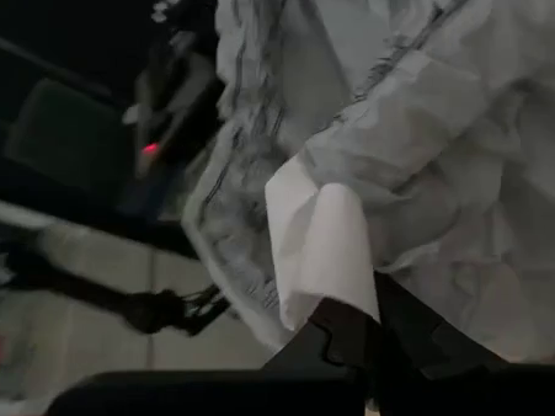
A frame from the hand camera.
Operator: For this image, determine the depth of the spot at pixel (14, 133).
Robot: I'd estimate 232 cm.
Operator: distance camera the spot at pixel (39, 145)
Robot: Maybe 235 cm.
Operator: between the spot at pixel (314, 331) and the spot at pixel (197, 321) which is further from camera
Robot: The spot at pixel (197, 321) is the farther one.
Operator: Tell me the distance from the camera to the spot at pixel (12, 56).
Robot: It's about 222 cm away.
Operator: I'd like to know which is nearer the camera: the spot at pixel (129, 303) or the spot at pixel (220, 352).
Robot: The spot at pixel (129, 303) is closest.
